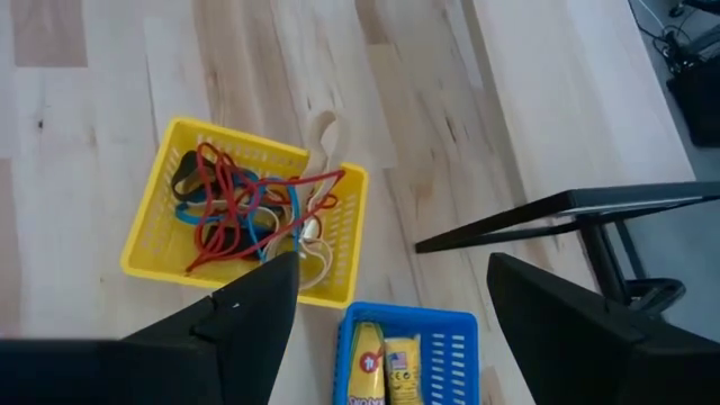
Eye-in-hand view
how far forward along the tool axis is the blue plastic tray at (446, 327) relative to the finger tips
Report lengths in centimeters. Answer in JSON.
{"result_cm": 15.6}

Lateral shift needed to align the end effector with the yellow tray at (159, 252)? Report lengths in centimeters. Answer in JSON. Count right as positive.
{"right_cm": -15.8}

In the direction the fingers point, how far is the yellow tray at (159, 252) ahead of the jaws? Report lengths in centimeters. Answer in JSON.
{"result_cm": 14.0}

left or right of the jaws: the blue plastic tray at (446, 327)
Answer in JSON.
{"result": "right"}

